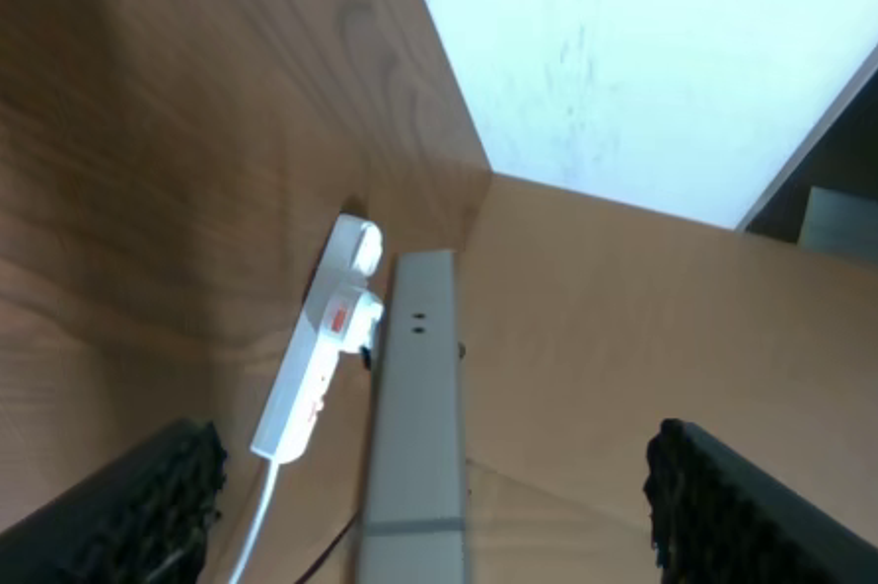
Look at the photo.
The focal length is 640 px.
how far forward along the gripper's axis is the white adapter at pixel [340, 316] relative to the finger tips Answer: 352mm
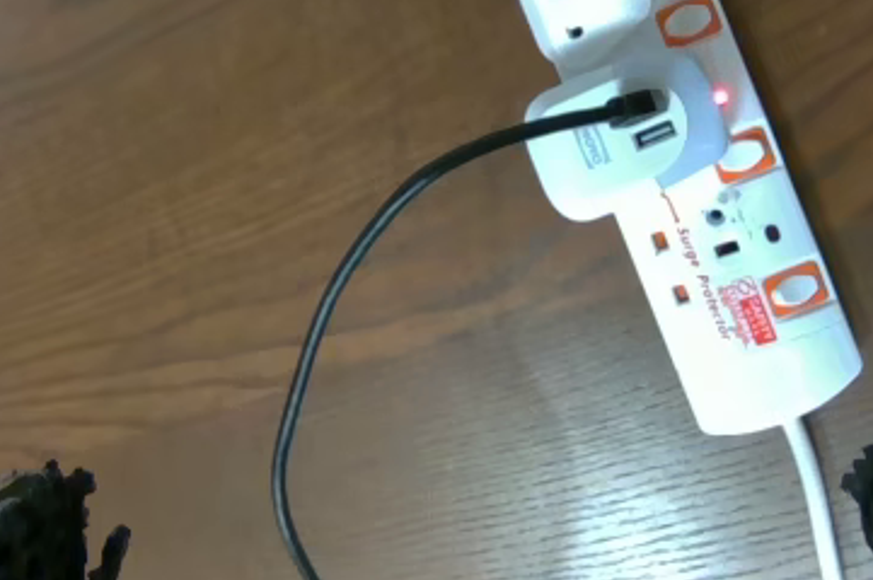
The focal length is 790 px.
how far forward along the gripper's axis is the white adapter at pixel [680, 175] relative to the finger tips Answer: 184mm
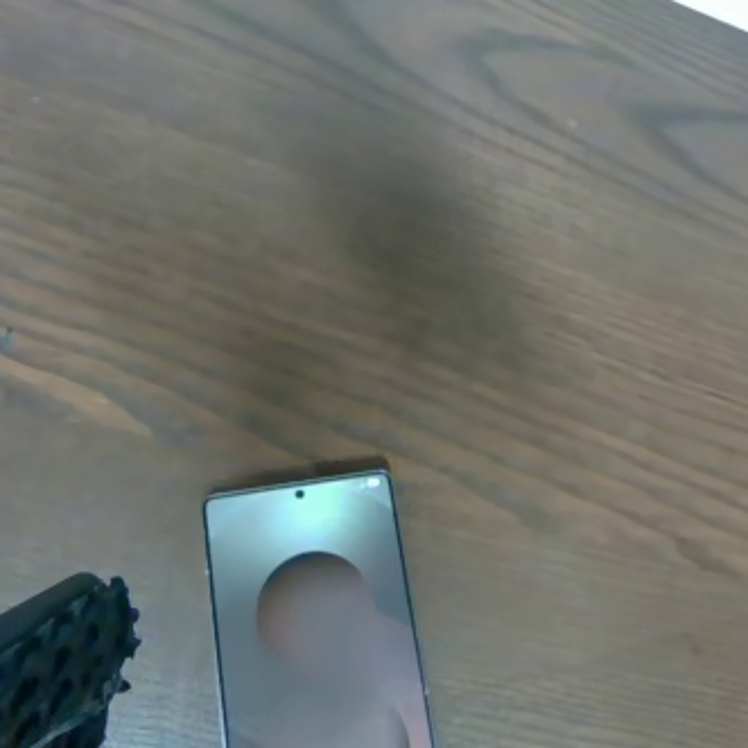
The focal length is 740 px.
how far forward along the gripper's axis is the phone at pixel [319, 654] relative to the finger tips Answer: 133mm
